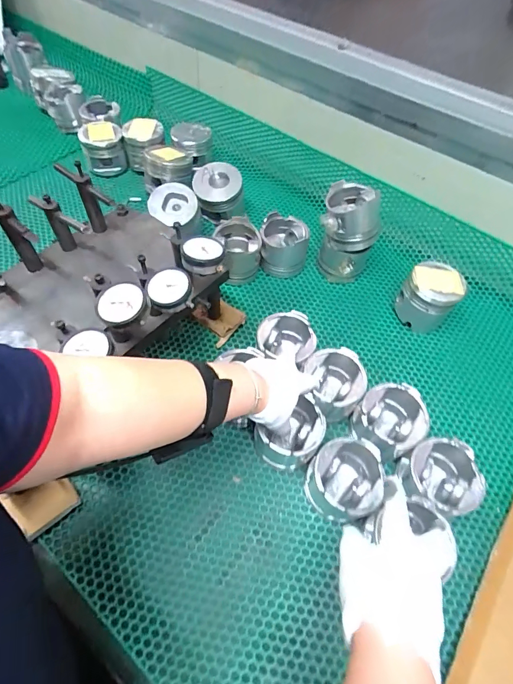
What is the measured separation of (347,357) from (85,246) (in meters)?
0.466

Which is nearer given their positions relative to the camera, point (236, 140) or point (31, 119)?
point (236, 140)

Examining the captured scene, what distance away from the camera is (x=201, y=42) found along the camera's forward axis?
0.914 metres

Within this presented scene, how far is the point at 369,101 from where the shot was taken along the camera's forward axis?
0.717 metres

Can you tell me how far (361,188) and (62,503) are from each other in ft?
2.276

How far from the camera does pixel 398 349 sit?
69.1 centimetres

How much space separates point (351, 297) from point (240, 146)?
49.9 centimetres

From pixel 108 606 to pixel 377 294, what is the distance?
26.38 inches

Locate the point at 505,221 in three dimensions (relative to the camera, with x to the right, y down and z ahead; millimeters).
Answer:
(484, -234, 730)

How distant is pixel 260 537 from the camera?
50.1 centimetres

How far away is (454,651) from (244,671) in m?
0.248

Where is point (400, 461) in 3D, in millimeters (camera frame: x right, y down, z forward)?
(208, 172, 543)

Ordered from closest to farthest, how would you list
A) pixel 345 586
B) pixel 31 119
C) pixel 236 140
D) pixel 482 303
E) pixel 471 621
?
pixel 345 586, pixel 471 621, pixel 482 303, pixel 236 140, pixel 31 119

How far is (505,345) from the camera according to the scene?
2.371ft

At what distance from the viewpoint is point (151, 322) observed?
0.536m

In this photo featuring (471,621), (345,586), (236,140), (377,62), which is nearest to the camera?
(345,586)

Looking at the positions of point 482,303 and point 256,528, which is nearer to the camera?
point 256,528

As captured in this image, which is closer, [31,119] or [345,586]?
[345,586]

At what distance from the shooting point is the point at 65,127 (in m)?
1.047

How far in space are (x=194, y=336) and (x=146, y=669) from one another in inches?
18.18

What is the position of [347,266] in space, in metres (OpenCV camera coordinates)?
(0.177, -0.149, 0.734)

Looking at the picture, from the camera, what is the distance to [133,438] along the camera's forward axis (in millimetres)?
321

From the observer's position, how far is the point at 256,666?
428mm
